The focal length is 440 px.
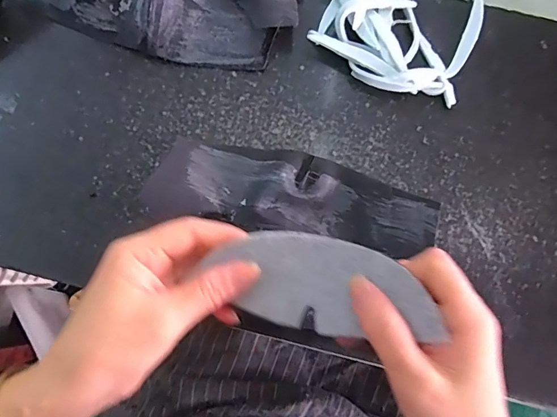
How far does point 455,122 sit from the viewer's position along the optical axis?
1.140 ft

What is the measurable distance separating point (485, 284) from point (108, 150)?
298mm

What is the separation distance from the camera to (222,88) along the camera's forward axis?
0.350m

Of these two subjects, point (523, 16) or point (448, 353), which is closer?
point (448, 353)

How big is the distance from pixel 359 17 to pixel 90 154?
232 millimetres

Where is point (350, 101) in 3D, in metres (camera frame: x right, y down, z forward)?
(0.056, -0.084, 0.350)

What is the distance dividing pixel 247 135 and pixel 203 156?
0.038 meters

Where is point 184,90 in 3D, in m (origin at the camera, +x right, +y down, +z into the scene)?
(-0.074, -0.092, 0.349)

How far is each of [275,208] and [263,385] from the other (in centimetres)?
17.9

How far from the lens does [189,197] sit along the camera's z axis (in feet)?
1.008

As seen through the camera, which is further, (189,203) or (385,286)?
(189,203)

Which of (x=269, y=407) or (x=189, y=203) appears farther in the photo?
(x=269, y=407)

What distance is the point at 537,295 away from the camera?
0.322m

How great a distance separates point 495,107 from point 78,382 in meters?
0.342

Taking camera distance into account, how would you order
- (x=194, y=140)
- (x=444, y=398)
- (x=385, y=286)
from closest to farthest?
(x=444, y=398) < (x=385, y=286) < (x=194, y=140)

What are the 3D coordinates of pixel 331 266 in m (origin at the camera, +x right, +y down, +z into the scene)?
(0.030, 0.033, 0.250)

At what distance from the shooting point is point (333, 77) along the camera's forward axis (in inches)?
13.90

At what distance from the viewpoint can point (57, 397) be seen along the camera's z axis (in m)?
0.220

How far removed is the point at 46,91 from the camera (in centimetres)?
34.6

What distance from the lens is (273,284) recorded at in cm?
25.6

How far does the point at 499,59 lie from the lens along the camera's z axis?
0.358 m

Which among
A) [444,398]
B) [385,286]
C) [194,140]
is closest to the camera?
[444,398]

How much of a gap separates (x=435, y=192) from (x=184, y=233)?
0.638ft
